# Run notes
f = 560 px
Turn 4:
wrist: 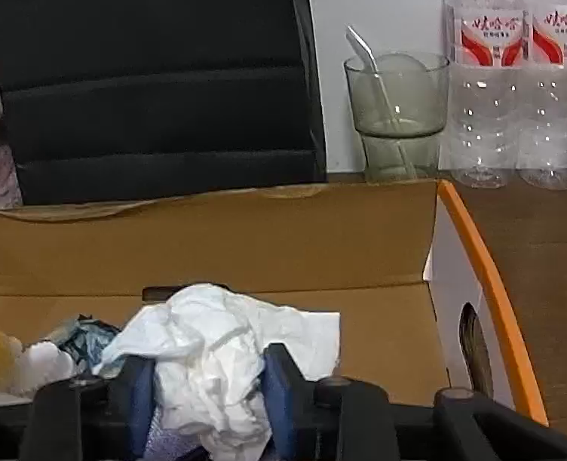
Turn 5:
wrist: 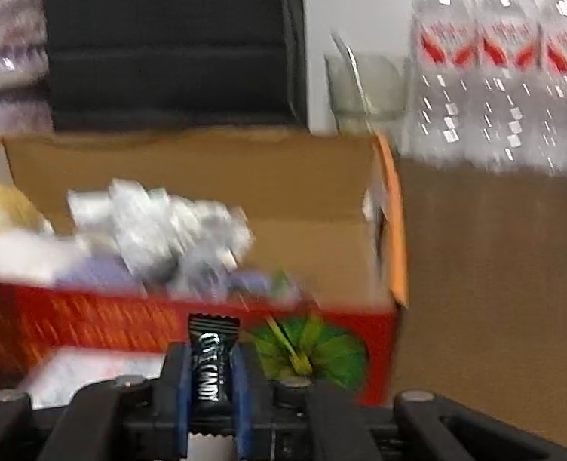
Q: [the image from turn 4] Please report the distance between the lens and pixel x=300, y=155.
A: I'd say 40.0 cm.
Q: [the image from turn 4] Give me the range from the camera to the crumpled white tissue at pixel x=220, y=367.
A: Close to 13.6 cm.
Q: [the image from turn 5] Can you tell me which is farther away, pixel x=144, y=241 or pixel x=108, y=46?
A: It would be pixel x=108, y=46.
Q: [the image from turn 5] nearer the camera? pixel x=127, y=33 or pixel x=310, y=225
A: The nearer one is pixel x=310, y=225.
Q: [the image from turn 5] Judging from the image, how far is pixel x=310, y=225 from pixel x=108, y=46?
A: 26.9 cm
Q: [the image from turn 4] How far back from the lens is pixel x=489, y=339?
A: It's roughly 21.6 cm from the lens.
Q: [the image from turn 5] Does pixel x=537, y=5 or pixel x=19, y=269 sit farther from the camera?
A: Looks like pixel x=537, y=5.
